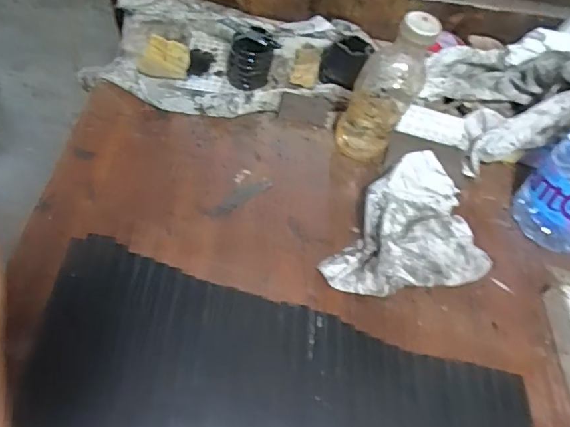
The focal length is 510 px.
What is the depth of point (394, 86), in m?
0.600
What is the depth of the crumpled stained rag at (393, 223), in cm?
61.8
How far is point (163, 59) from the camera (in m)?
0.765
